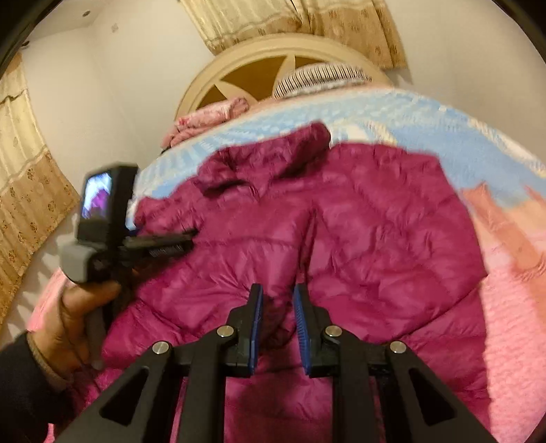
Query: Is the distance from the camera to the spot at <178, 132> smaller than the distance from the camera to the spot at <415, 307>? Write 1 for yes and 0 for no.
Result: 0
Query: Which has more distance from the camera: the spot at <297, 177> or the magenta puffer jacket at <361, 245>?
Result: Probably the spot at <297, 177>.
Query: From where this photo was taken, how far away is the spot at <367, 155>?
Result: Maybe 25.4 centimeters.
Query: What depth does the camera see the spot at <326, 161> at?
Result: Its depth is about 27.1 centimeters.
Query: Length of the straight line joining the spot at <297, 177> and the magenta puffer jacket at <361, 245>?
Result: ~14.2 centimeters
Query: Do you think the spot at <231, 127> or the spot at <257, 82> is closer to the camera?
Result: The spot at <231, 127>.
Query: The spot at <257, 82> is how far from the spot at <367, 155>?
Result: I'd say 152.1 centimeters.
